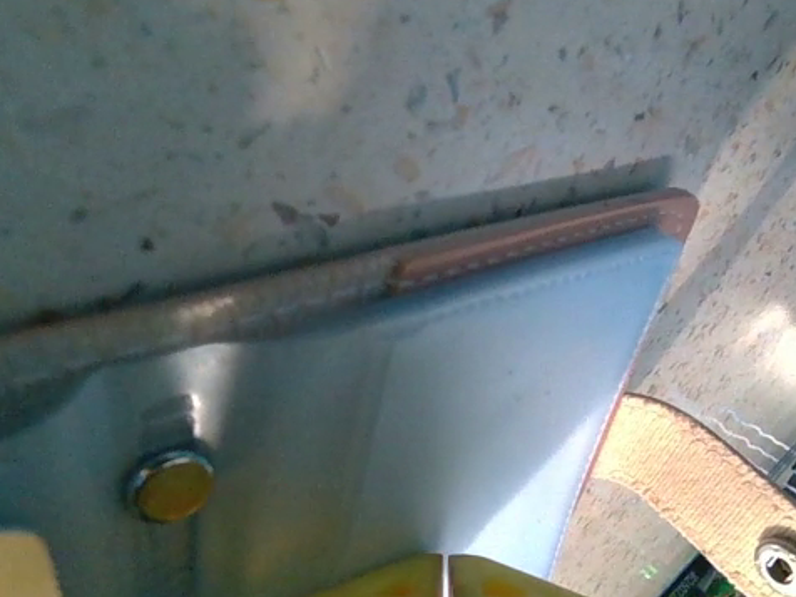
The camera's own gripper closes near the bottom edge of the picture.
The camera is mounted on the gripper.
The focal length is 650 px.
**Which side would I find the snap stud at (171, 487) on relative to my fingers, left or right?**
left

